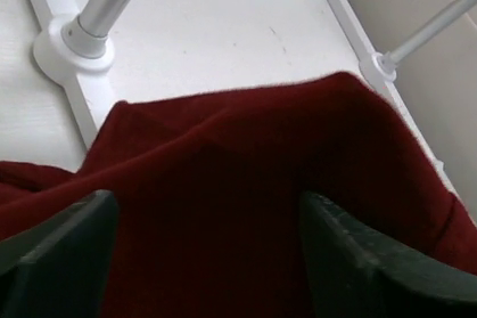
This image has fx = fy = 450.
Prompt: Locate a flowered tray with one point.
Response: No flowered tray visible.

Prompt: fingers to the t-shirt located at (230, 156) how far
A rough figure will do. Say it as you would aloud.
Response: Seventeen millimetres.

